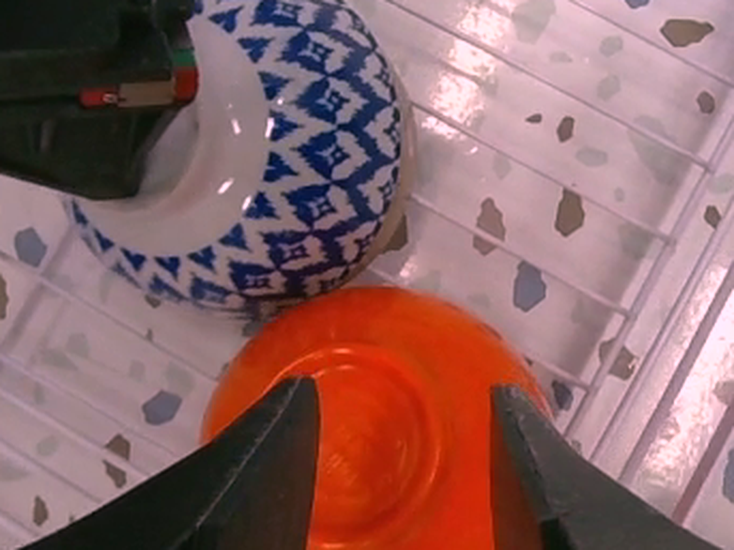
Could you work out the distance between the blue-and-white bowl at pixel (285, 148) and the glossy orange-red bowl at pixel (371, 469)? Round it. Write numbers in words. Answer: nine centimetres
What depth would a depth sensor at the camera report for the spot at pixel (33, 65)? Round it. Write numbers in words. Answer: thirteen centimetres
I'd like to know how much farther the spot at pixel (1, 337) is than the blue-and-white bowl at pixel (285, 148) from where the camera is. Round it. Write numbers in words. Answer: ten centimetres
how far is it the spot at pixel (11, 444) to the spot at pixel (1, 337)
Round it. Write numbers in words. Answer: four centimetres
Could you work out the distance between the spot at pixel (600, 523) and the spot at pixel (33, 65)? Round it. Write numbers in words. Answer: ten centimetres
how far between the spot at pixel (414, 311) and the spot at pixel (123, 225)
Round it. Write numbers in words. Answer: eight centimetres
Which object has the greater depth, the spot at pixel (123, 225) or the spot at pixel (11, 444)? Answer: the spot at pixel (11, 444)
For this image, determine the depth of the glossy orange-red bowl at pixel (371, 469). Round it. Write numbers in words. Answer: twenty-one centimetres
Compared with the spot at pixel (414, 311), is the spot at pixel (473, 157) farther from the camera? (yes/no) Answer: yes
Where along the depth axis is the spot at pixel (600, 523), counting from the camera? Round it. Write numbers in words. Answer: eight centimetres
